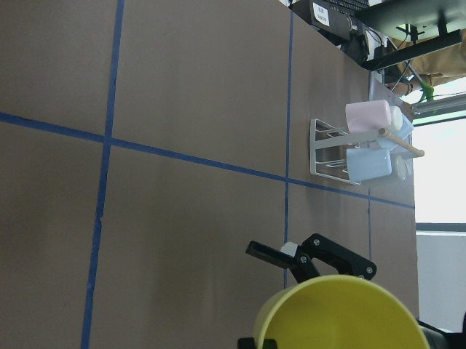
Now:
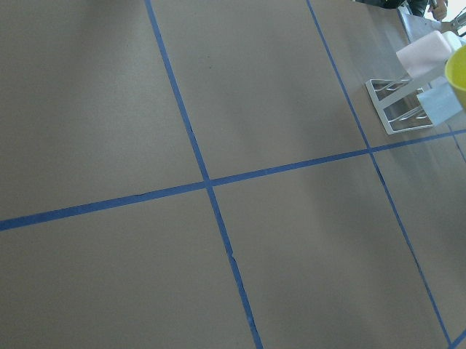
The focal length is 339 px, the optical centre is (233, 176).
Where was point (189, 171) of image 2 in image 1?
[92, 121]
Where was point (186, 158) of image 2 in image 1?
[96, 106]
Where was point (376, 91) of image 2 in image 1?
[316, 131]
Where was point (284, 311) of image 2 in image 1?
[130, 291]
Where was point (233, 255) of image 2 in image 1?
[101, 218]
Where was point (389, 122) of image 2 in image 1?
[316, 163]
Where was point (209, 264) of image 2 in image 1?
[70, 216]
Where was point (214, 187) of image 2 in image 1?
[112, 147]
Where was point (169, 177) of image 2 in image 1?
[67, 115]
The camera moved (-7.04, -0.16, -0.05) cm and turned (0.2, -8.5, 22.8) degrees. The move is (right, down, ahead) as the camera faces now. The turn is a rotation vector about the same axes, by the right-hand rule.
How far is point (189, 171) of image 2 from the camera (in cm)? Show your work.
In image 1: (92, 121)
Lens distortion: small
Without the rotation = (92, 121) rotated by (-0.2, 8.5, -22.8) degrees = (137, 171)
Parallax in x = 137 − 189 = -52 px
Pixels from centre = 137 − 233 = -96 px
Depth = (focal length × move right − pixels from centre × move ahead) / parallax = (339 × (-7.04) − (-96) × (-0.05)) / (-52) = (-2386.56 − 4.8) / (-52) = -2391.36 / (-52) = 46.0 cm
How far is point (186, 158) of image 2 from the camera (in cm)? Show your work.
In image 1: (96, 106)
Lens distortion: small
Without the rotation = (96, 106) rotated by (-0.2, 8.5, -22.8) degrees = (135, 157)
Parallax in x = 135 − 186 = -51 px
Pixels from centre = 135 − 233 = -98 px
Depth = (focal length × move right − pixels from centre × move ahead) / parallax = (339 × (-7.04) − (-98) × (-0.05)) / (-51) = (-2386.56 − 4.9) / (-51) = -2391.46 / (-51) = 46.9 cm
